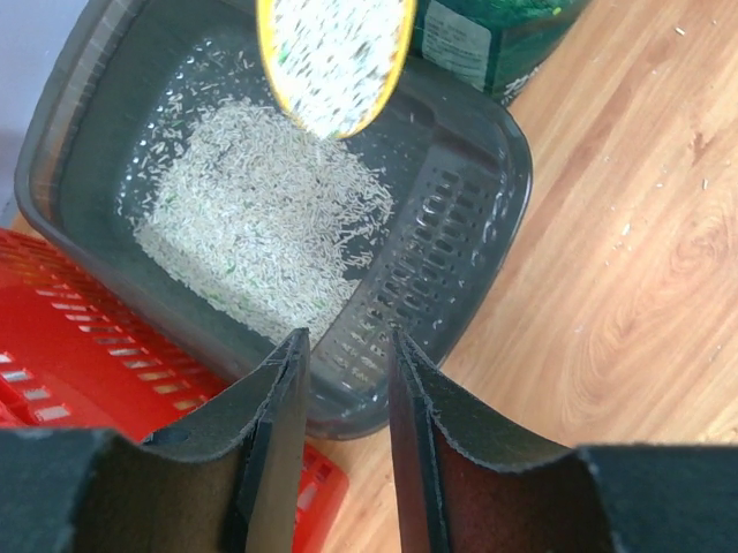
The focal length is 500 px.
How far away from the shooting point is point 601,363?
36.5cm

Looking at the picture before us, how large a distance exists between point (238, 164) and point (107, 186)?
0.12 metres

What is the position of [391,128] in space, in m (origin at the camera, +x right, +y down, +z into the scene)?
(0.018, -0.119, 0.402)

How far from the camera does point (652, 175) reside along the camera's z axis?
0.36m

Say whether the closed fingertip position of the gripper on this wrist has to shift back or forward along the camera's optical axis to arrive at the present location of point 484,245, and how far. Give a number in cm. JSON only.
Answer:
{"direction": "forward", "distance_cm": 16.6}

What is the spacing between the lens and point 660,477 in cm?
3.2

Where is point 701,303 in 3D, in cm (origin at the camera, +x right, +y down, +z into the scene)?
(23.1, 1.9, 35.1)

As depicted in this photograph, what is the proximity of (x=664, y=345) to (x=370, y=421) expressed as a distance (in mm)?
214

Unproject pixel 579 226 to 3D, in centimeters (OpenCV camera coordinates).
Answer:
(15.5, -3.7, 37.3)

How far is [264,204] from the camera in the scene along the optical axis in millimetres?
428

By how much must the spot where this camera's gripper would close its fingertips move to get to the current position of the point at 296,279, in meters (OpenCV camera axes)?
(-0.054, -0.016, 0.269)

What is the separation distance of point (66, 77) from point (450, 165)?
285mm

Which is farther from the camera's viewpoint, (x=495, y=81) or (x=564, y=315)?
(x=564, y=315)

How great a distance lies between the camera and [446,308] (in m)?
0.32

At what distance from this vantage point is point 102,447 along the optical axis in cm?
3.2

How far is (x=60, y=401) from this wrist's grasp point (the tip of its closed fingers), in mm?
189

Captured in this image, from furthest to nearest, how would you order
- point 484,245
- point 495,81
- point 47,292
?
point 47,292 > point 495,81 > point 484,245

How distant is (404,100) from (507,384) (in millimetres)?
222

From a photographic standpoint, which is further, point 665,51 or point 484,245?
point 665,51

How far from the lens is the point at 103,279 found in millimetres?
358

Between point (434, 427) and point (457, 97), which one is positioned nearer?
point (434, 427)

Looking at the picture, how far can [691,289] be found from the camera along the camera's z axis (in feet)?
1.16

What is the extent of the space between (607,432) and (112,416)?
1.077ft

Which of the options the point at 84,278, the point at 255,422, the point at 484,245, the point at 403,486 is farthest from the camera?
the point at 84,278

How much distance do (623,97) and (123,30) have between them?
37.3 centimetres

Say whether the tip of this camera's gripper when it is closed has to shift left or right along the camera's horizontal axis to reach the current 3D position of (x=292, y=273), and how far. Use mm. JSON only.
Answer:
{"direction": "left", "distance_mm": 59}

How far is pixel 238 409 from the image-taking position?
8.5cm
